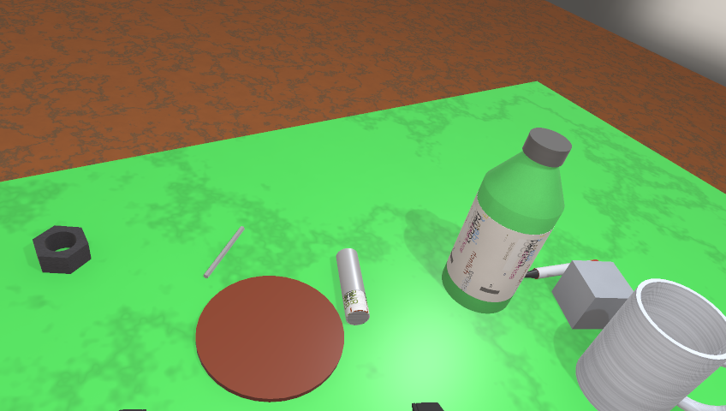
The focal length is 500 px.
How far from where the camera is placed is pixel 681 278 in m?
0.510

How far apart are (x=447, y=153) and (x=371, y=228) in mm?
184

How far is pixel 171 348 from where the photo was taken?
1.105 ft

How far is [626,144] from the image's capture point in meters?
0.731

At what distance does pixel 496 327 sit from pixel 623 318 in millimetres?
98

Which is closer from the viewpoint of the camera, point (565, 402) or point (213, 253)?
point (565, 402)

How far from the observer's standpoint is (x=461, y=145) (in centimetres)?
63.0

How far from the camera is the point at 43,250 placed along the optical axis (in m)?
0.355

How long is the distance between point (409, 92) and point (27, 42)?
179.6 centimetres

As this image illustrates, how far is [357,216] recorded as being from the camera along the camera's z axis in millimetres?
482

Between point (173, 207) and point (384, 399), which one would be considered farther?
point (173, 207)

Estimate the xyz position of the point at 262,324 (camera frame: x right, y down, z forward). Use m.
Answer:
(-0.072, 0.086, 0.361)

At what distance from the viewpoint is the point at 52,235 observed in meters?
0.369

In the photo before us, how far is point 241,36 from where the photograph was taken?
277.0 centimetres

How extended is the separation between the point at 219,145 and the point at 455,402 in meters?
0.340

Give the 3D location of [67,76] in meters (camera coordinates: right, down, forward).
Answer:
(-1.235, -0.538, 2.099)

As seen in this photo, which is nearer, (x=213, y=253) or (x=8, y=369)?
(x=8, y=369)

